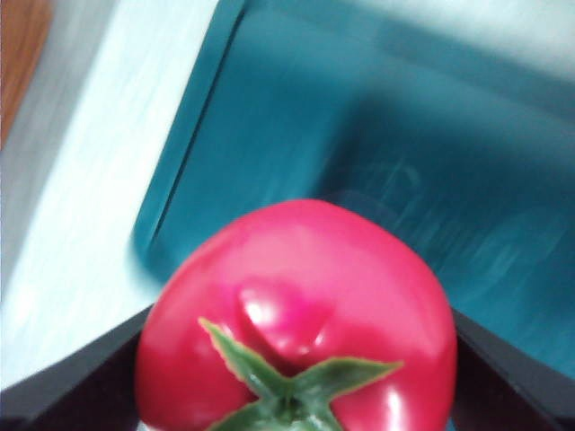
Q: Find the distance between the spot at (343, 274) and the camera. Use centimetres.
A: approximately 8.7 cm
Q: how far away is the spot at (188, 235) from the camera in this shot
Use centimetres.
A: approximately 19.8 cm
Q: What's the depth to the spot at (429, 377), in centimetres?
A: approximately 8.5 cm
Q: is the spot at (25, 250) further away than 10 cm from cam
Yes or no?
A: yes
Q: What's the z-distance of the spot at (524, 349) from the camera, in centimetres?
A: approximately 17.1 cm
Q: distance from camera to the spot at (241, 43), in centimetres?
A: approximately 18.8 cm
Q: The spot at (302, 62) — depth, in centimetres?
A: approximately 18.3 cm
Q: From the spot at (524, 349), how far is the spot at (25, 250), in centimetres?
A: approximately 25.1 cm
